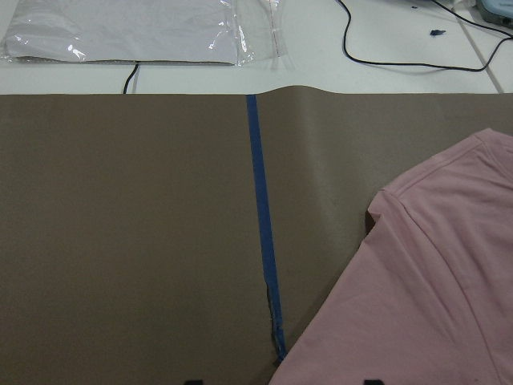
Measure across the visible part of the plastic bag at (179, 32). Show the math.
Actual size ≈ 41.0 cm
Edge pixels: (7, 32), (276, 32)
Apparent size = 276 - 7 = 269 px
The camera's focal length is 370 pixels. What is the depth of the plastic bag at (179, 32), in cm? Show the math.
Distance from the camera = focal length × actual size / apparent size = 370 × 41.0 / 269 = 56.4 cm
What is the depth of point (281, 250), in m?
0.300
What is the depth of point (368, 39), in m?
0.621
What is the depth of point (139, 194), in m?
0.317
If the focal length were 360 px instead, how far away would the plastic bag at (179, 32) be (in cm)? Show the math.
Distance from the camera = focal length × actual size / apparent size = 360 × 41.0 / 269 = 54.9 cm
